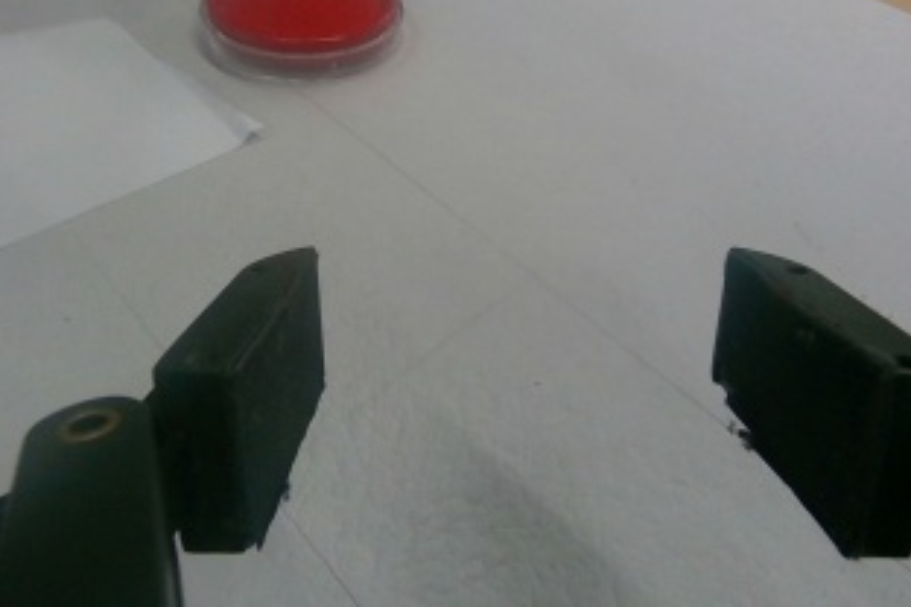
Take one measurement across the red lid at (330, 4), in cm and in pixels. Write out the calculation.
Real span ≈ 7.5 cm
Edge pixels: (205, 4), (398, 4)
Span in the image = 398 − 205 = 193 px
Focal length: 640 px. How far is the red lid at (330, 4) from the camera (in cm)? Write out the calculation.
Distance from the camera = focal length × real span ÷ span in the image = 640 × 7.5 ÷ 193 = 24.9 cm
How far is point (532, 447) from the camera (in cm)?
15.1
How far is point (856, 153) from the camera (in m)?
0.246
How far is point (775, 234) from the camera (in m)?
0.210
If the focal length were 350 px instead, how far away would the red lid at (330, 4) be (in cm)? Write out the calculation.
Distance from the camera = focal length × real span ÷ span in the image = 350 × 7.5 ÷ 193 = 13.6 cm
